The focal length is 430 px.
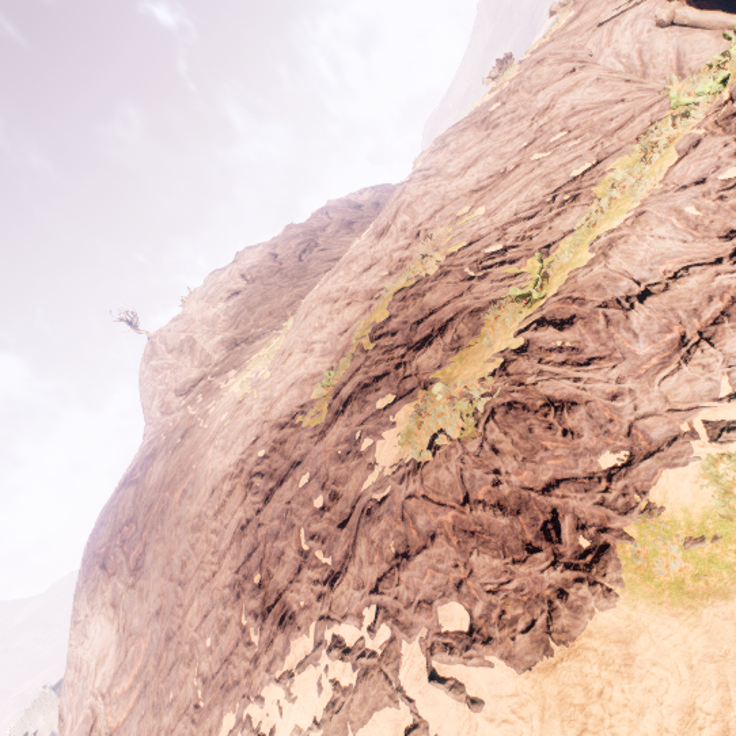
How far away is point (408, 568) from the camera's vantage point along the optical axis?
20.1ft

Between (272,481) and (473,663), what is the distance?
8.34m

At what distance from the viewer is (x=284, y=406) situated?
1422cm

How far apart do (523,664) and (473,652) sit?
0.64m

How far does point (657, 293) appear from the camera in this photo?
5.38 meters

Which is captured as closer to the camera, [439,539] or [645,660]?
[645,660]

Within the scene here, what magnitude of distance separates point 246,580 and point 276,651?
3168 millimetres

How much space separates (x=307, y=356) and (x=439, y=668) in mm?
10800

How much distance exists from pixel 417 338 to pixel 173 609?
13560 mm

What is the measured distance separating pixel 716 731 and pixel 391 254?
42.0 feet

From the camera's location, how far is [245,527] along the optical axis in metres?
12.6

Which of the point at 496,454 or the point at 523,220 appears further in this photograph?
the point at 523,220

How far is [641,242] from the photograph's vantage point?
5806 mm

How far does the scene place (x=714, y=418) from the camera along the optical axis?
4.28 meters

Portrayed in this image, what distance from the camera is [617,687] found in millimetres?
3723

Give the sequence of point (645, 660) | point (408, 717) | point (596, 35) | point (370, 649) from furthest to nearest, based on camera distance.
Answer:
point (596, 35)
point (370, 649)
point (408, 717)
point (645, 660)

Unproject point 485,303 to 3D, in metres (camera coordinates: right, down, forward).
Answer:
(2.38, -1.32, 8.60)

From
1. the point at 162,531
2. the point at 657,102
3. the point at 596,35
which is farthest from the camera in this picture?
the point at 162,531

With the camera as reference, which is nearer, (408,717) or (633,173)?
(408,717)

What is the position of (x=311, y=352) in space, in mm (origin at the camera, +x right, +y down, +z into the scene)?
(-1879, -575, 14756)

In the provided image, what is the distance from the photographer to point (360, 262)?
49.7 feet

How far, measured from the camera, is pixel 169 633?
15690 millimetres

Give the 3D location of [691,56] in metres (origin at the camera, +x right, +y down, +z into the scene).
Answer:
(8.23, -7.93, 10.21)
